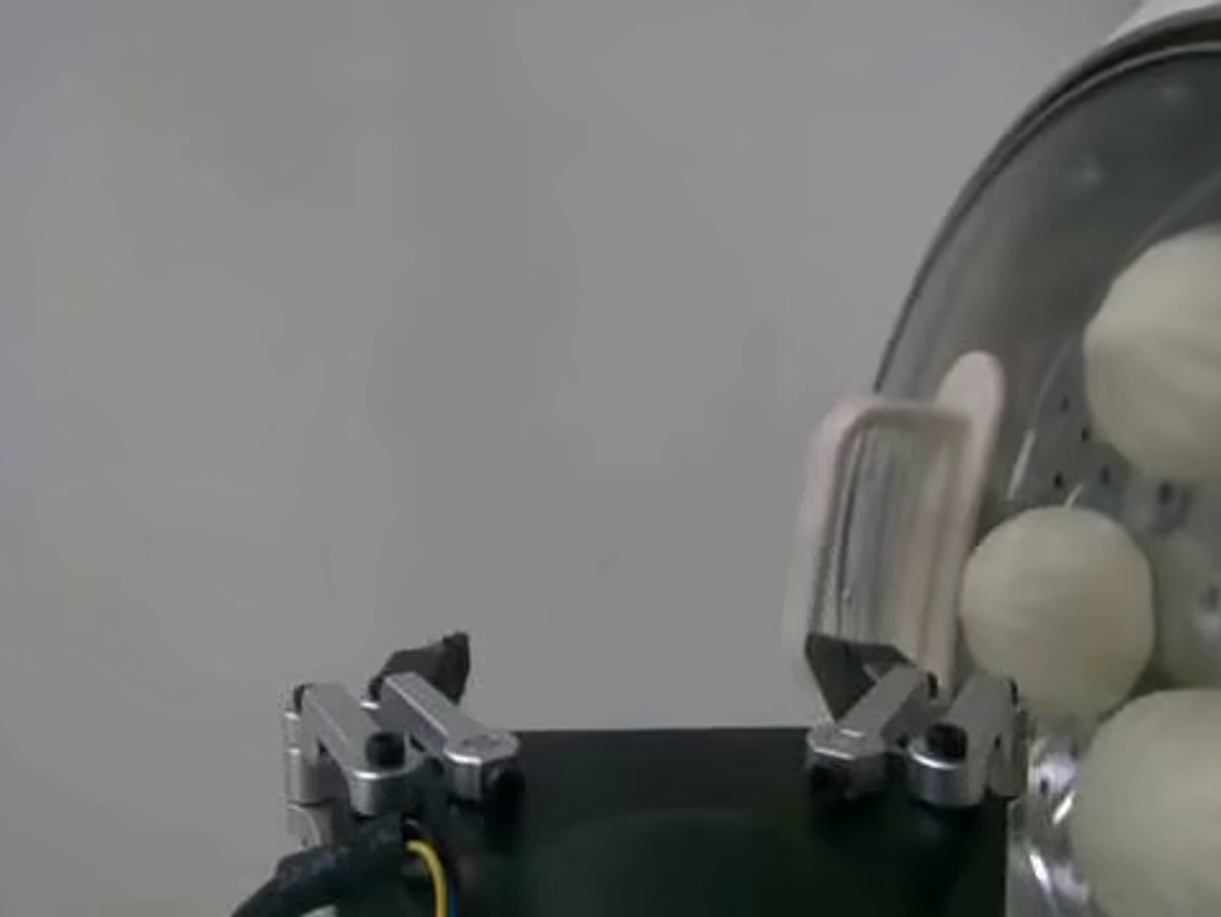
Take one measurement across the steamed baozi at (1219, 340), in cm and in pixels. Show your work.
True size ≈ 7.2 cm
Endpoints: (1219, 225), (1219, 477)
Apparent size = 477 − 225 = 252 px
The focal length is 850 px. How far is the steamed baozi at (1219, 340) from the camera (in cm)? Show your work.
Depth = focal length × true size ÷ apparent size = 850 × 7.2 ÷ 252 = 24.3 cm
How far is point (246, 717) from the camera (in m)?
0.548
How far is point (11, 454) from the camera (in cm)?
51.8
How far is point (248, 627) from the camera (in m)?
0.544
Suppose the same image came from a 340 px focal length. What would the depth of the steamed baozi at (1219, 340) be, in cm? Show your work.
Depth = focal length × true size ÷ apparent size = 340 × 7.2 ÷ 252 = 9.7 cm
